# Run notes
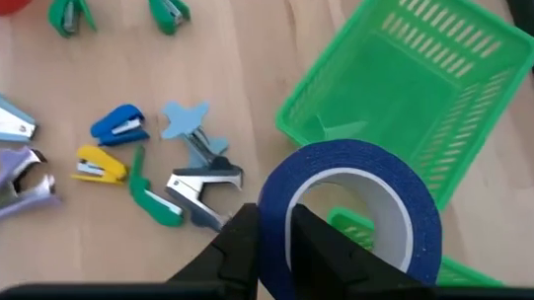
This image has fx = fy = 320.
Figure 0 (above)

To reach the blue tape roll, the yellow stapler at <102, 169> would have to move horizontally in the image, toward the right.
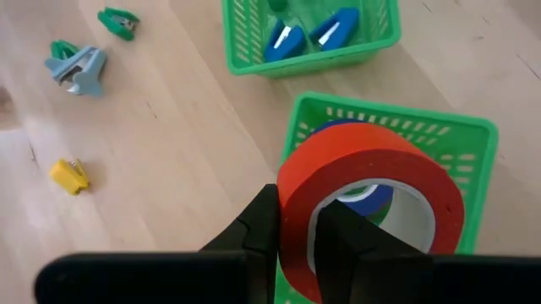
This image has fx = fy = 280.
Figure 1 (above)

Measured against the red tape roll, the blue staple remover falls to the left in the image.
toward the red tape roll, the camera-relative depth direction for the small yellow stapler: closer
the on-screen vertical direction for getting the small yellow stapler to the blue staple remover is up
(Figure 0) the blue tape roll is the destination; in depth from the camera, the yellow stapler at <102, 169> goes closer
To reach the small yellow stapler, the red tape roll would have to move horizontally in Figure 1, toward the left.
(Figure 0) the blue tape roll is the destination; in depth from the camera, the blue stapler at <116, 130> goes closer
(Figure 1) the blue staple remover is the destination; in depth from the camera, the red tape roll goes farther
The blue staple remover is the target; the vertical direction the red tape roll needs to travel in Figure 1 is up.
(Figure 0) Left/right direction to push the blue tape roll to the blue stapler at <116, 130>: left.
